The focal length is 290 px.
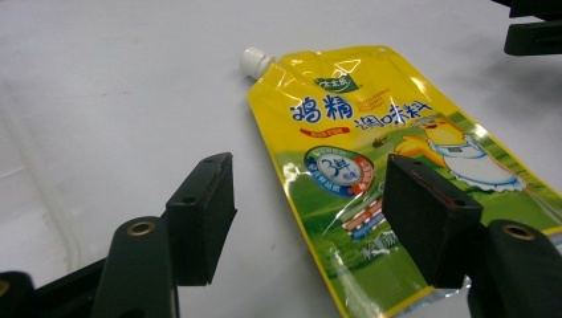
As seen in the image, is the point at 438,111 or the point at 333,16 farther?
the point at 333,16

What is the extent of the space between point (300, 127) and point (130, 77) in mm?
137

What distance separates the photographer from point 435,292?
113 mm

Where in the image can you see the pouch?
(341, 170)

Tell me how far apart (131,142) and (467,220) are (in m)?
0.180

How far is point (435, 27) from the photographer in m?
0.324

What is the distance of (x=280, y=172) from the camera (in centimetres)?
15.9

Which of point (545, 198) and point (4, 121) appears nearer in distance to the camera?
point (545, 198)

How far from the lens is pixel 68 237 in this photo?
14.2cm

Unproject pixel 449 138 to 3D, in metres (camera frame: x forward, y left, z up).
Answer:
(0.169, -0.099, 0.012)

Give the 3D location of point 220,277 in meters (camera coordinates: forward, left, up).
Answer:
(0.138, 0.029, -0.057)

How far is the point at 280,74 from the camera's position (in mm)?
213

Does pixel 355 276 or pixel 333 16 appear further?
pixel 333 16

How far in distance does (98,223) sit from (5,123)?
0.101m

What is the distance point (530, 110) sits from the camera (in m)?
0.244

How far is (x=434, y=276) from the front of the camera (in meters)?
0.071

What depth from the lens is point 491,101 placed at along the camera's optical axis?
0.246 metres

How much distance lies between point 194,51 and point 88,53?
8.3 cm
